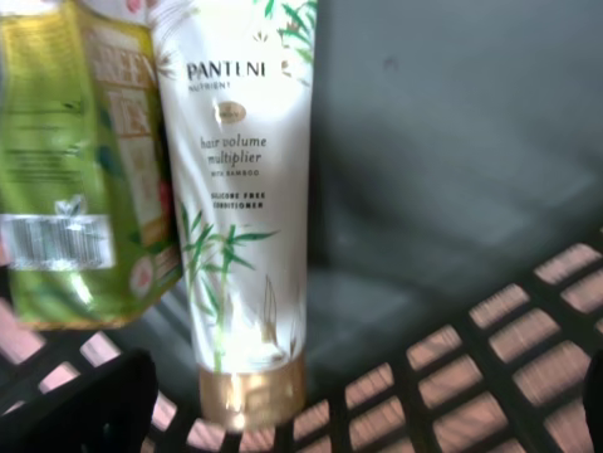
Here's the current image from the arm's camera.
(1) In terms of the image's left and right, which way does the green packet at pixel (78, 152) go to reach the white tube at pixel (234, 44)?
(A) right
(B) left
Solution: (A) right
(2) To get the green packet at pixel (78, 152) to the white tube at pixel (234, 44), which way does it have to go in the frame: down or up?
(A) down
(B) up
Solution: (B) up
